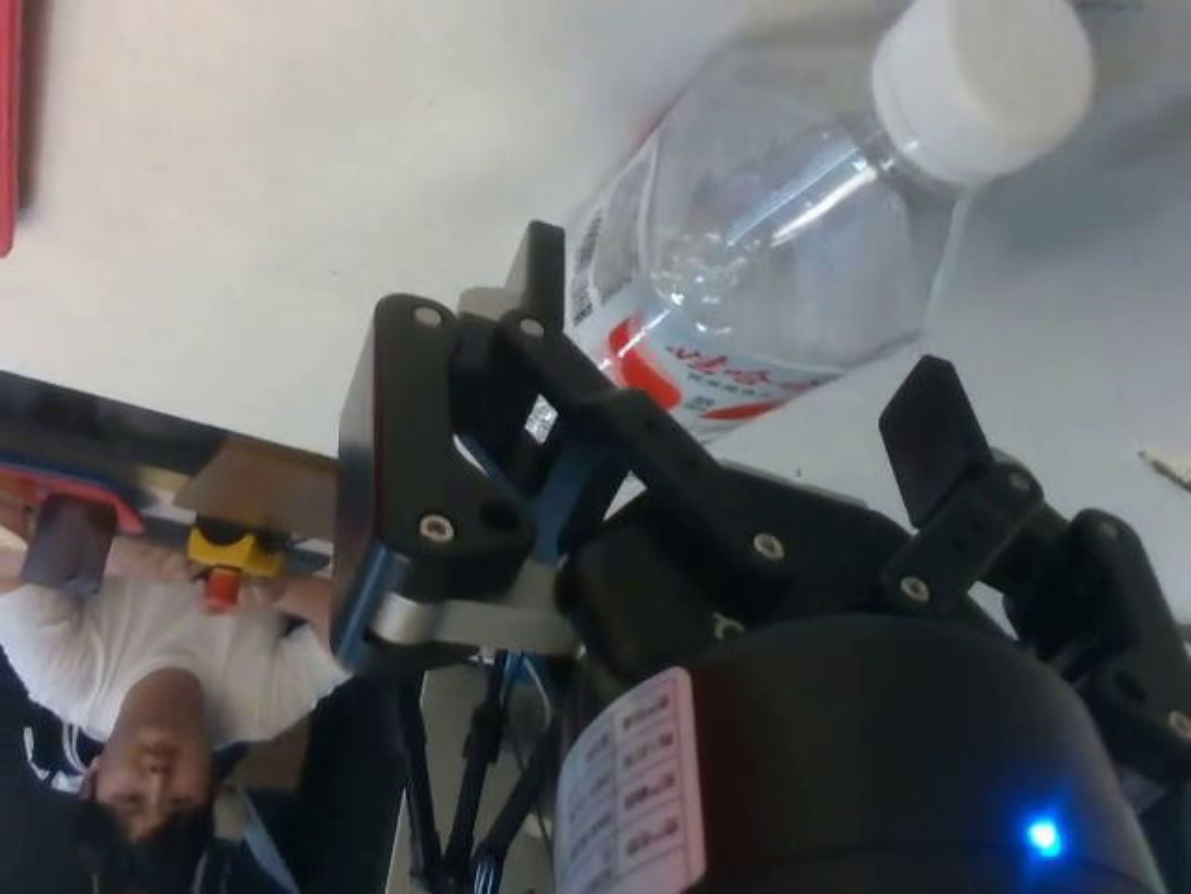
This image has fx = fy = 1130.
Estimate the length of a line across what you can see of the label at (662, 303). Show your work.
Actual size ≈ 6.3 cm
Opposite edges: (592, 209), (748, 418)
Size in the image = √((748 - 592)² + (418 - 209)²) = 261 px
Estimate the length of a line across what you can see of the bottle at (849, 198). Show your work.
Actual size ≈ 6.5 cm
Opposite edges: (703, 75), (939, 274)
Size in the image = √((939 - 703)² + (274 - 75)²) = 309 px
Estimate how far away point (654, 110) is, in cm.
26.3
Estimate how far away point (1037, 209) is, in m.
0.28
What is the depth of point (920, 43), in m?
0.18
